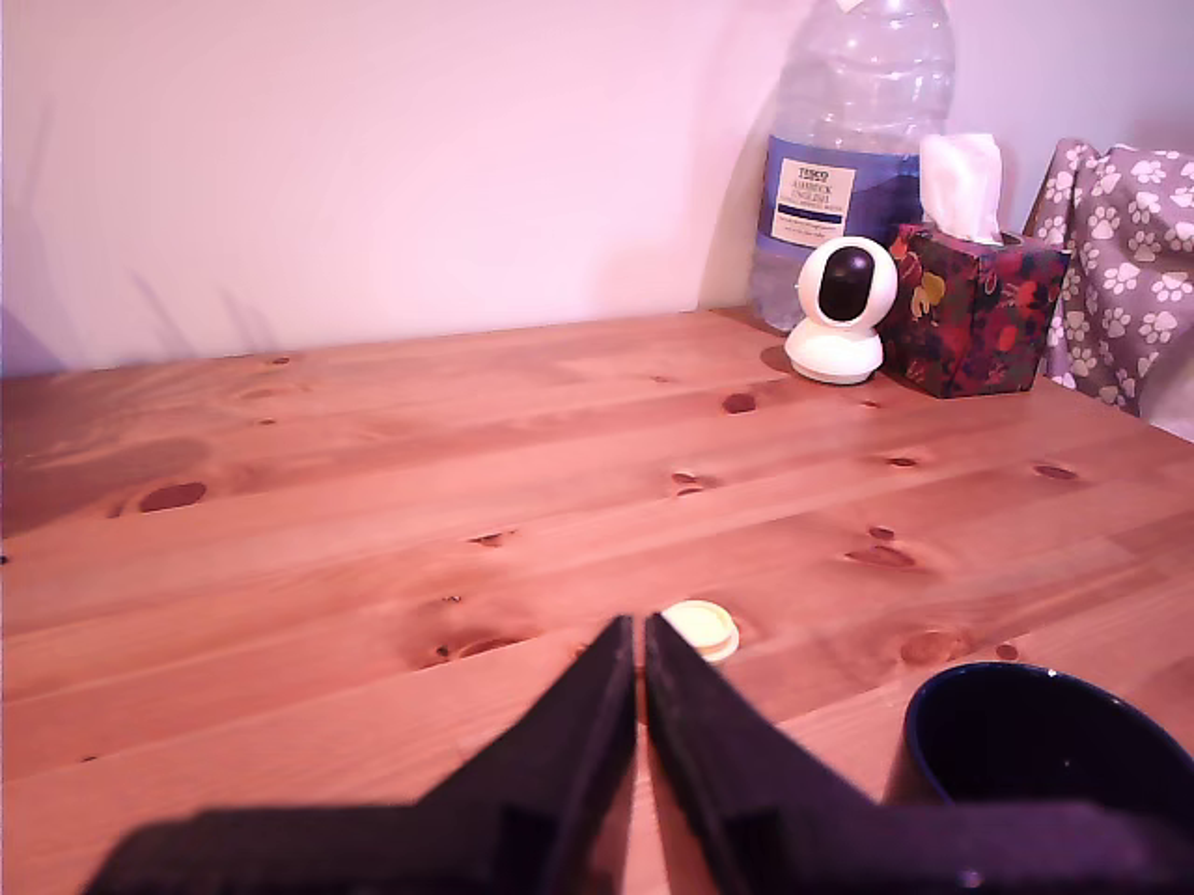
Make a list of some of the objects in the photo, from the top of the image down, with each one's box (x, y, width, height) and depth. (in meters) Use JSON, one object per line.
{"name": "large plastic water bottle", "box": [750, 0, 205, 330], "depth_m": 0.721}
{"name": "grey paw print fabric", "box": [1026, 140, 168, 276], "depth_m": 0.821}
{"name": "floral tissue box", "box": [879, 224, 190, 173], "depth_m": 0.672}
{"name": "white security camera", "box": [785, 237, 112, 147], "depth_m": 0.692}
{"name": "cream round disc", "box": [662, 600, 79, 62], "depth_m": 0.367}
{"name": "dark blue cup", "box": [886, 662, 308, 171], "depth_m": 0.284}

